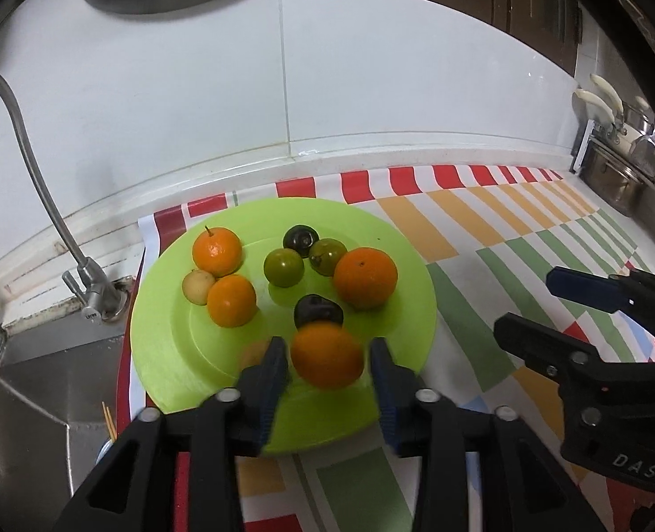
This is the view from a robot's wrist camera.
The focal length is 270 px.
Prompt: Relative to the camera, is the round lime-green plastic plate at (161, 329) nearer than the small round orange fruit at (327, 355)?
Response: no

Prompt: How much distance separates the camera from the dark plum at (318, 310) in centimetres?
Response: 15.4cm

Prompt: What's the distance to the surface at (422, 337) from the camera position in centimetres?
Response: 15.1cm

